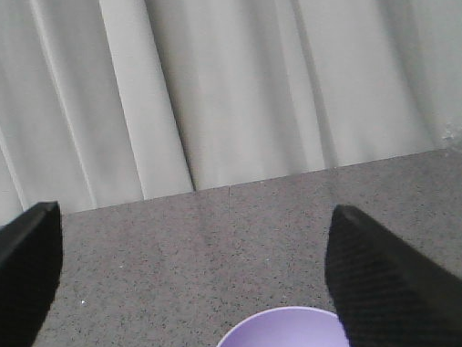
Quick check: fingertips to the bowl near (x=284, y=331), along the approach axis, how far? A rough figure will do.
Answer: About 21 centimeters, forward only.
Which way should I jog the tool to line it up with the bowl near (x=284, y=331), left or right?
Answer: Right, that's it.
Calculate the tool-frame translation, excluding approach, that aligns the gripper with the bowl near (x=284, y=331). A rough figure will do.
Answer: It's 8 centimeters to the right and 25 centimeters down in the gripper's frame.
